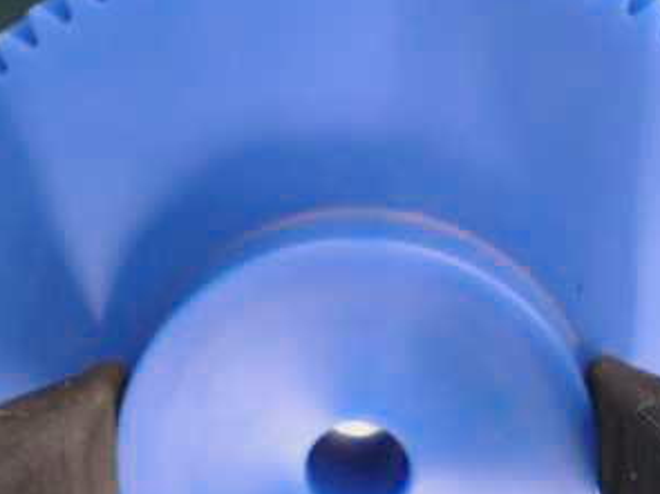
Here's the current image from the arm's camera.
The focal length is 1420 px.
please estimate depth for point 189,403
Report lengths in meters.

0.154

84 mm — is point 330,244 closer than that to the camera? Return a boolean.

False

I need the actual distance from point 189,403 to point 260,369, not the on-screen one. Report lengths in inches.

0.3

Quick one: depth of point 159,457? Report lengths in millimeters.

155

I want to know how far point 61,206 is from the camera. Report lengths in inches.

6.4

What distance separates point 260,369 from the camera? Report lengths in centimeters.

15.3

